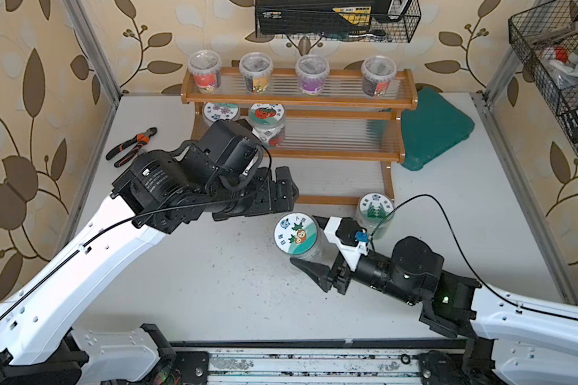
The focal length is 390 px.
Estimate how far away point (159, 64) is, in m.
1.166
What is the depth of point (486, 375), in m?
0.638
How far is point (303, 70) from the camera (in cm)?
79.3
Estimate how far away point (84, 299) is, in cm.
40.3
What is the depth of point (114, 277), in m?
0.420
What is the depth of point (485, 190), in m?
1.014
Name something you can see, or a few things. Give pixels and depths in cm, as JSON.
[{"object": "green plastic tool case", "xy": [431, 127], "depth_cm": 76.4}]
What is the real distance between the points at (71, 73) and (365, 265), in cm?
88.3
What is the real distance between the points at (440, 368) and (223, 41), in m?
0.930
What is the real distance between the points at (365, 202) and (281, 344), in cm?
35.0
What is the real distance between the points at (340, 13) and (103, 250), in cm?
65.4
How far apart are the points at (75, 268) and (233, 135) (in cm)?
21.1
